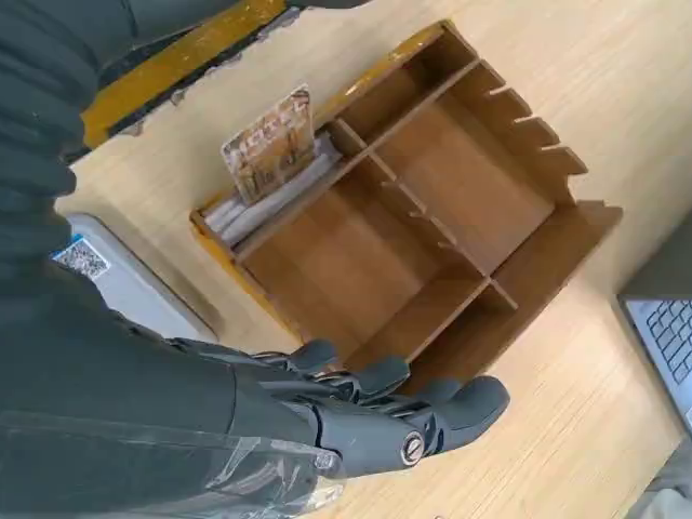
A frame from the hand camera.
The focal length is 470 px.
> Which one is closer up, point (434, 256) or the brown patterned card @ (268, 147)?
brown patterned card @ (268, 147)
> For my depth test, please say which of point (353, 210) and point (673, 313) is the farther object.
point (673, 313)
> Tell me the distance from the viewpoint to point (185, 101). Measure in meters. Number only.
0.320
> Camera-to-point (408, 498) range, in meters? Number only.
0.413
> What distance is point (241, 332) from the camera at, in meters? Number only.
0.347
> How much distance lies between point (172, 211) and the brown patterned card @ (268, 147), point to point, in meters? Number only.
0.108
